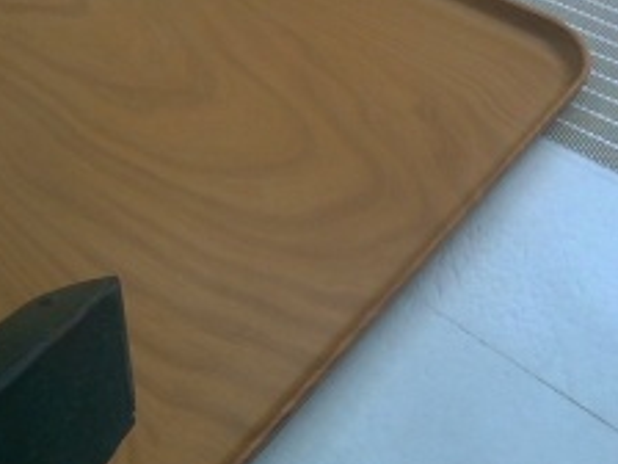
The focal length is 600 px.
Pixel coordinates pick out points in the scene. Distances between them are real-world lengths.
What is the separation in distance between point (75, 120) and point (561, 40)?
216 millimetres

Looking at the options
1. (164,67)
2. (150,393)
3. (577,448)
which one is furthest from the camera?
(164,67)

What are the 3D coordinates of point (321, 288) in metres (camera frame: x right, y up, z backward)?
(0.005, -0.020, -0.207)

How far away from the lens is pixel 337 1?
0.303 metres

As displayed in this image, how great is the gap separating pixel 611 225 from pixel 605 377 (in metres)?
0.063

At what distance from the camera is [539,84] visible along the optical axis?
25.7cm

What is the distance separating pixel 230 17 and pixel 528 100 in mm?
148

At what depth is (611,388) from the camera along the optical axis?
18.0cm

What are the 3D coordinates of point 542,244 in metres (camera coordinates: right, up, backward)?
(0.086, -0.005, -0.214)

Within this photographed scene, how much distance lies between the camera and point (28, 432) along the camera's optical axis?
69 millimetres

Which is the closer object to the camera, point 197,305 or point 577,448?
point 577,448

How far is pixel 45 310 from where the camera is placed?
0.081 metres

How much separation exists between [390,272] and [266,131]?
85mm

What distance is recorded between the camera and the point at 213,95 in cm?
27.0

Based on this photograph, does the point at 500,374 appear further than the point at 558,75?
No

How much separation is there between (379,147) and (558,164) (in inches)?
2.87

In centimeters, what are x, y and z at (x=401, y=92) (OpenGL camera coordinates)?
(4.1, 6.0, -26.1)

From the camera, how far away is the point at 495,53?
0.890 ft

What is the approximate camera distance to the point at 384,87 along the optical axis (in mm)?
264

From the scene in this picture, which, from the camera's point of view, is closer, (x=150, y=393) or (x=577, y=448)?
(x=577, y=448)

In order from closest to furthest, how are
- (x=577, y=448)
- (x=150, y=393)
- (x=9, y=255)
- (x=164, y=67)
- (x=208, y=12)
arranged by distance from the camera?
(x=577, y=448) → (x=150, y=393) → (x=9, y=255) → (x=164, y=67) → (x=208, y=12)

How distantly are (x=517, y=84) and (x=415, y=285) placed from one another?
0.112 m

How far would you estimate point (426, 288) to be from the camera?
0.207 meters
